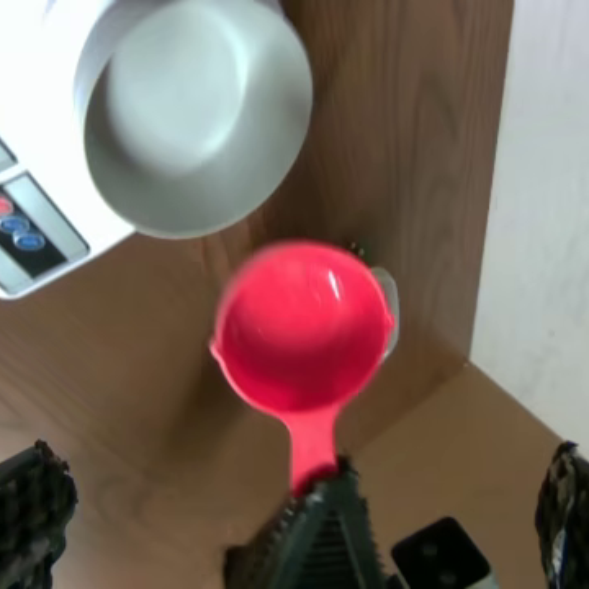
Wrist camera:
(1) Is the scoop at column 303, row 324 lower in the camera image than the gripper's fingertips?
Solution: no
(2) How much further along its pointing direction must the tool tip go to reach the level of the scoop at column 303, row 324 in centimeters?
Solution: 11.2 centimetres
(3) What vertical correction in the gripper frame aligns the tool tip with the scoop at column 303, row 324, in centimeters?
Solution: down 3.0 centimetres
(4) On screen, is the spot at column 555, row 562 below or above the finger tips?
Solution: below
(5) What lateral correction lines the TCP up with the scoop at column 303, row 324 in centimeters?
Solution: left 0.2 centimetres
